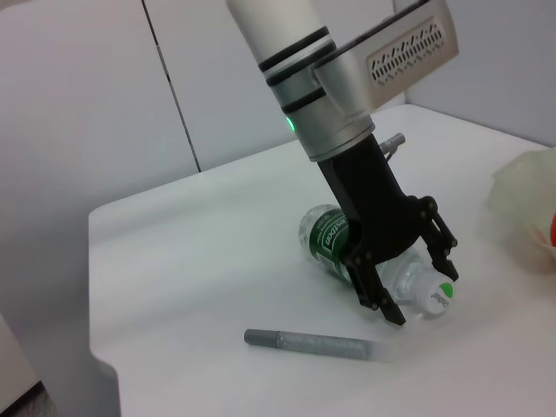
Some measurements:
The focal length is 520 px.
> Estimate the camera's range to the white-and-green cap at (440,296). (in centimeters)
Estimated at 42.6 cm.
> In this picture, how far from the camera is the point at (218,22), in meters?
About 0.836 m.
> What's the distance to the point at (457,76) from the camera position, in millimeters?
It's 813 mm away.
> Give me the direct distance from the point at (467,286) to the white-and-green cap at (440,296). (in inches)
About 2.3 in, straight-line.
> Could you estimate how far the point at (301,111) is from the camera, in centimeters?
37.1 cm from the camera.
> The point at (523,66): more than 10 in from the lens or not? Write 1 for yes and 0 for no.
1
